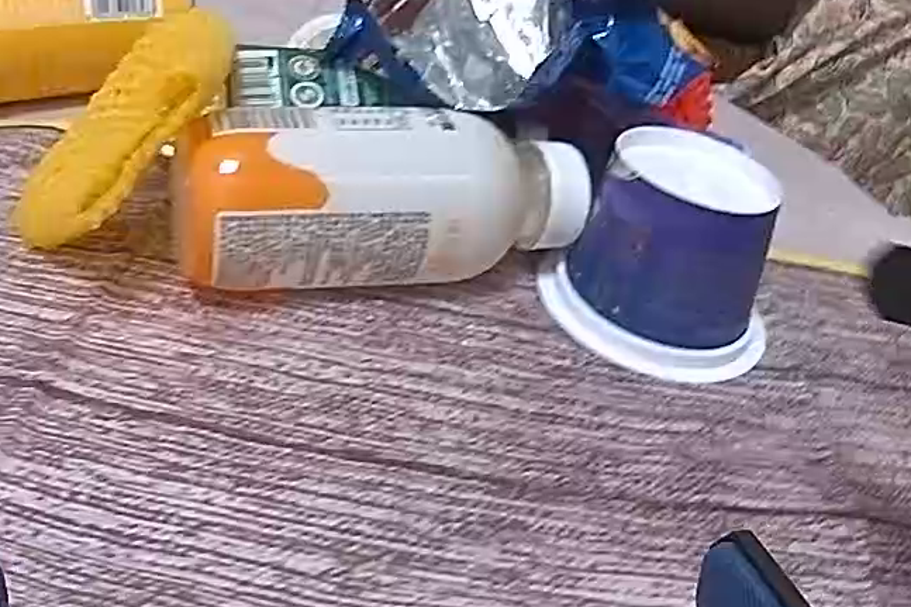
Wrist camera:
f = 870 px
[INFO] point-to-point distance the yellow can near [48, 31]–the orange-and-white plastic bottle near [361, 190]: 20 cm
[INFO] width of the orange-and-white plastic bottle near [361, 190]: 6 cm
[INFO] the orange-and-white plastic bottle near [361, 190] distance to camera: 26 cm
